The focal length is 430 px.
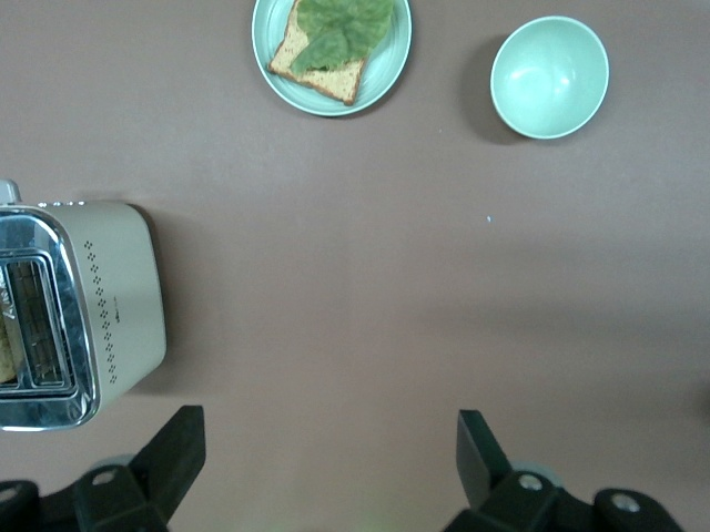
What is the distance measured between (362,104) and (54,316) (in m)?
0.44

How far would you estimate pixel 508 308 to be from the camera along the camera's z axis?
0.60 meters

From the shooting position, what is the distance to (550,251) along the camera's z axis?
586 millimetres

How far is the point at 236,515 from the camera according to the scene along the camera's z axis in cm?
69.0

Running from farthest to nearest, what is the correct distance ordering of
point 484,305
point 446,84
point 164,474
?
point 484,305 > point 446,84 > point 164,474

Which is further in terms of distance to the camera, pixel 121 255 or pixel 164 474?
pixel 121 255

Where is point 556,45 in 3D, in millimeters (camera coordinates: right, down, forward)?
(241, -274, 519)

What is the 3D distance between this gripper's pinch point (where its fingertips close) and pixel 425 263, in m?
0.45

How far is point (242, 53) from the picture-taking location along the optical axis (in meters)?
0.56

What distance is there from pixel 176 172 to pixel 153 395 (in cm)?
34.1

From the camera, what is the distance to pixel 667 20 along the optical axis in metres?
0.53

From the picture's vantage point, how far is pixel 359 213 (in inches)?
23.34

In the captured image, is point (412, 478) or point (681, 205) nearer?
point (681, 205)

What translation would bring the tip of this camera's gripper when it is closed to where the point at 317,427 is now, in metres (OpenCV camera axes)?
(-0.052, 0.176, 0.489)

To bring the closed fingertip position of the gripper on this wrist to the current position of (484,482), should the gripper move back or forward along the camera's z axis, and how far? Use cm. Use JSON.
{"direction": "back", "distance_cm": 4.8}

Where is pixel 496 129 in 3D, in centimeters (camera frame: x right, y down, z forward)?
(18.1, -18.6, 56.3)

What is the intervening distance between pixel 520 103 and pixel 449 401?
42.2cm

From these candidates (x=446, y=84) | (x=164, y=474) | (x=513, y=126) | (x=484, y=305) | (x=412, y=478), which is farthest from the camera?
(x=412, y=478)

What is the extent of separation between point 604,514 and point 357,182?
1.721 ft

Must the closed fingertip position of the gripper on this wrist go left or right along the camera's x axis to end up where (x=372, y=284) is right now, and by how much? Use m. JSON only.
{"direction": "right", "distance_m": 0.030}

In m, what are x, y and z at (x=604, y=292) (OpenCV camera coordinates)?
(0.340, 0.029, 0.591)

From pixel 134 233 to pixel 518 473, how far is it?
0.58 meters

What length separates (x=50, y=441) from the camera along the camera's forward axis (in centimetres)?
68.4

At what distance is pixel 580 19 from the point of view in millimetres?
534

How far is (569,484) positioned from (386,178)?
0.53 metres

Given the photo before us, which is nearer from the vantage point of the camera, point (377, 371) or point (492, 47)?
point (492, 47)

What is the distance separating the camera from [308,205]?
0.59 m
